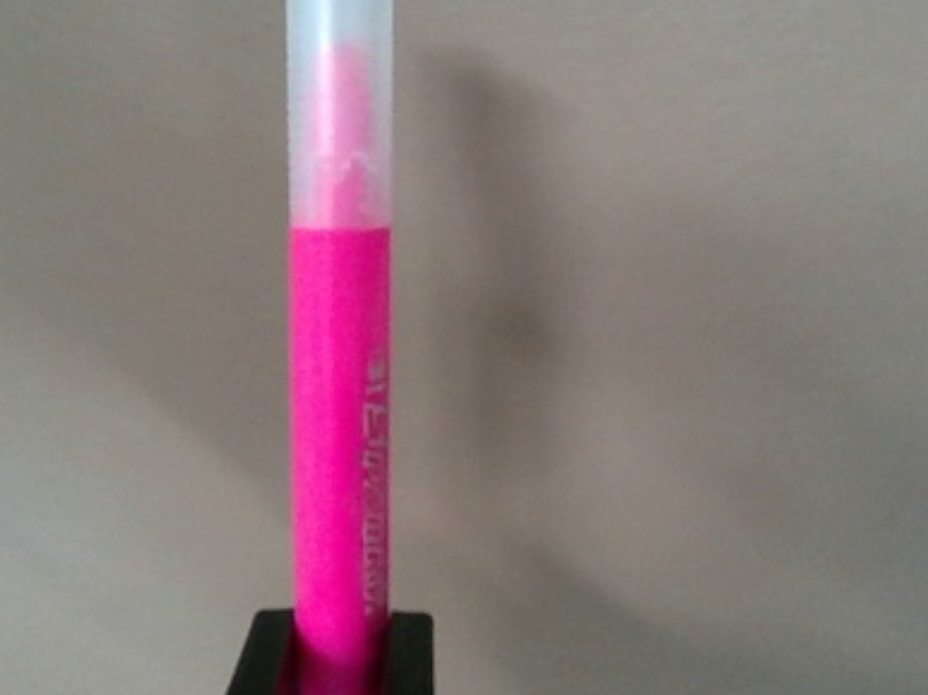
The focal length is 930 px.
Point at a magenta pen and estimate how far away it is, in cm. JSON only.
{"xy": [337, 10], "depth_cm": 12.9}
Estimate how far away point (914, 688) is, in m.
0.181
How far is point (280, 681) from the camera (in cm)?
13.8
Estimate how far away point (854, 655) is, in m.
0.183
